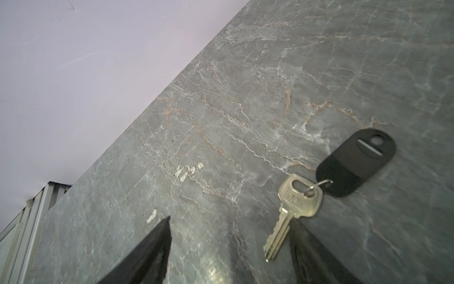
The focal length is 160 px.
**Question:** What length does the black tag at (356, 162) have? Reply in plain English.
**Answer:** 4.1 centimeters.

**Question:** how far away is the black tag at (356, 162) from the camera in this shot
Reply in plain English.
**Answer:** It's about 9.7 centimeters away.

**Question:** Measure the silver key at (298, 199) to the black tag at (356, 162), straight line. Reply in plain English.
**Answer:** That's roughly 4.0 centimeters.

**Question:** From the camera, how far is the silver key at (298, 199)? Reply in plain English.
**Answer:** 10.4 centimeters or so.

